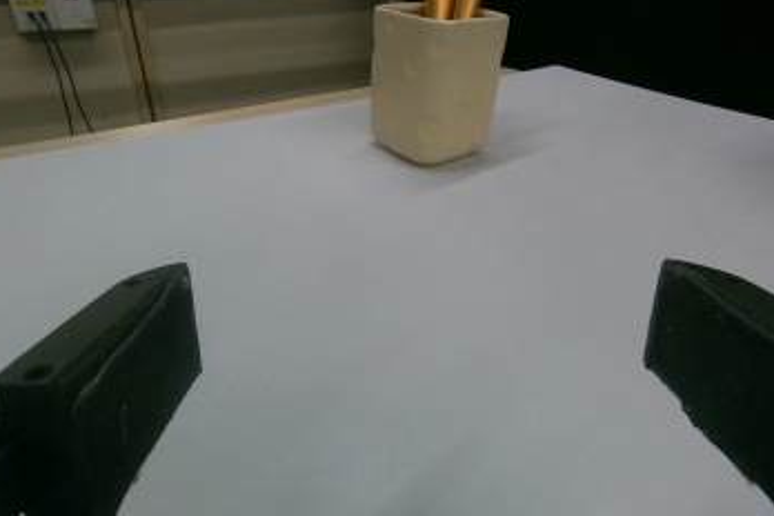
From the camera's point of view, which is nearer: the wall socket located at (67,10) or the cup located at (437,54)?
cup

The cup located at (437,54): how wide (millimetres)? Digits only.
97

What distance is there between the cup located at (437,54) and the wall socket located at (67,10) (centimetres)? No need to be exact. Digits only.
125

